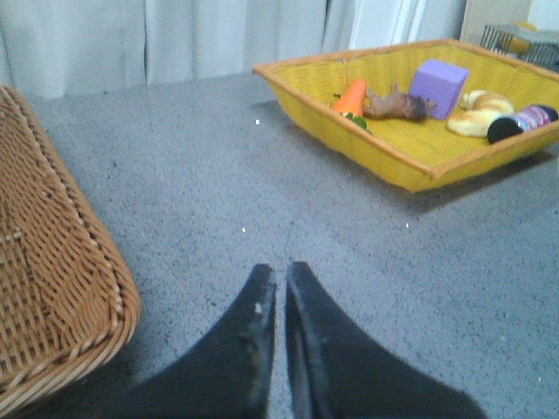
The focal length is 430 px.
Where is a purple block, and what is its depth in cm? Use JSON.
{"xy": [438, 82], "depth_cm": 59.0}
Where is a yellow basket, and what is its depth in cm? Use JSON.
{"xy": [395, 156], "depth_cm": 39.6}
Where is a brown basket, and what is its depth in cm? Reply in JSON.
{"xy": [71, 298], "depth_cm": 25.7}
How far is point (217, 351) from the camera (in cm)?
7.0
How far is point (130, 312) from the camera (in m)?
0.215
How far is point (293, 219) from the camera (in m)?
0.404
